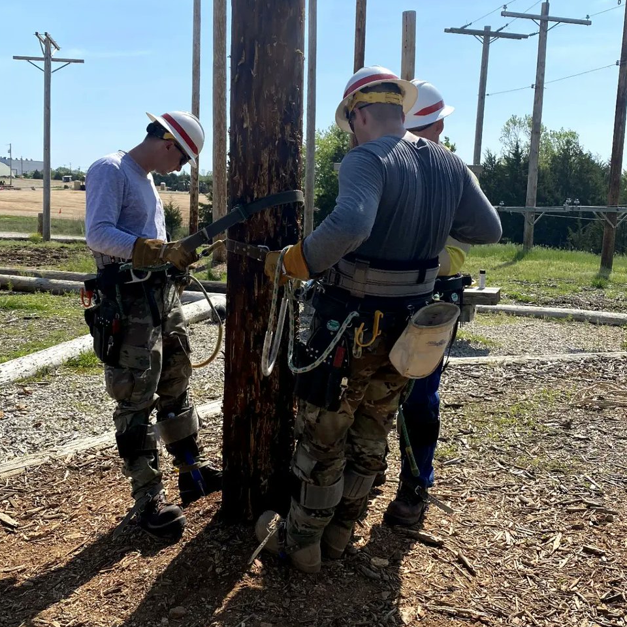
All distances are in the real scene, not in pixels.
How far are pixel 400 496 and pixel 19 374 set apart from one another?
3933mm

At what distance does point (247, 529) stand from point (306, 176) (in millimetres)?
14105

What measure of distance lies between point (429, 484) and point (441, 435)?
1.03 metres

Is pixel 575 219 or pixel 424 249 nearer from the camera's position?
pixel 424 249

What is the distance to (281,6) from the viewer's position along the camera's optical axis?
3.04 metres

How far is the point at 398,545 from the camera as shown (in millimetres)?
3397

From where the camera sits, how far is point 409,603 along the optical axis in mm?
2957

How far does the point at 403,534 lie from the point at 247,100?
86.3 inches

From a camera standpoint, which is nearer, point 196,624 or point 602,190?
point 196,624

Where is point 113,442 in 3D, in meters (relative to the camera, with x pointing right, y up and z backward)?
(-1.29, -0.83, -4.59)

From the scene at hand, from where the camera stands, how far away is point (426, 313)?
283 centimetres

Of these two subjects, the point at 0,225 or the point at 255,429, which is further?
the point at 0,225

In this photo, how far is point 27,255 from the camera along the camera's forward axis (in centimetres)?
1686

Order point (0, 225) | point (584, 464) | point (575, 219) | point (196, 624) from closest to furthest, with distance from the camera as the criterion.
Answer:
point (196, 624) < point (584, 464) < point (0, 225) < point (575, 219)

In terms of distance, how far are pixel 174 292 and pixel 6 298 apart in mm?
7434

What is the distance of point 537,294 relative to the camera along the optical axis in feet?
40.7

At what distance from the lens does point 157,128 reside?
351 centimetres

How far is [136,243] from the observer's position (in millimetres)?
3205

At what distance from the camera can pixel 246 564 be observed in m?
3.14

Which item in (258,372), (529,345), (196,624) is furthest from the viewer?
(529,345)

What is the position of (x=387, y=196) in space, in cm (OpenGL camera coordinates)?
(29, 45, -272)

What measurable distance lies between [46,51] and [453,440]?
2195cm

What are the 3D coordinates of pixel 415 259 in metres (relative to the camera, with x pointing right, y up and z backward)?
(0.42, 0.22, -2.91)
